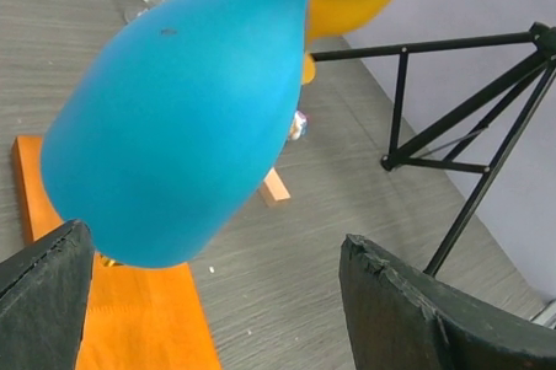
To line the gripper up with the wooden block near x=146, y=346, it needs to move 5.3 centimeters left.
Moving straight along its axis, the tool tip reaches the level of the wooden block near x=146, y=346 after 6.7 centimeters.
